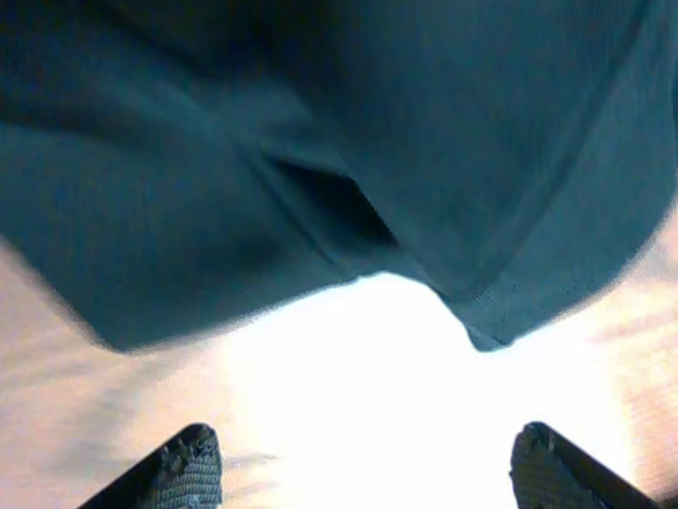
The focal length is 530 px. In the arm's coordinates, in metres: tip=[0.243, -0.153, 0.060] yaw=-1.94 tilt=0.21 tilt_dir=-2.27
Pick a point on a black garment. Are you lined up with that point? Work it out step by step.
Black garment: at (243, 144)
Spot straight below the gripper: (321, 271)
Error right in the picture ≈ -0.019 m
Error up in the picture ≈ 0.037 m
Picture right, in the arm's axes = (cos(yaw), sin(yaw)) = (cos(-1.94), sin(-1.94)) = (-0.361, -0.933)
Picture up, in the arm's axes = (-sin(yaw), cos(yaw)) = (0.933, -0.361)
Move = error right × picture right + error up × picture up = -0.019 × (-0.361, -0.933) + 0.037 × (0.933, -0.361) = (0.041, 0.004) m
New position = tip + move = (0.243, -0.153) + (0.041, 0.004) = (0.284, -0.149) m
Length of the move = √(0.041² + 0.004²) = 0.041 m
Lined up (within 0.02 m)? 0.041 ≥ 0.02, so no
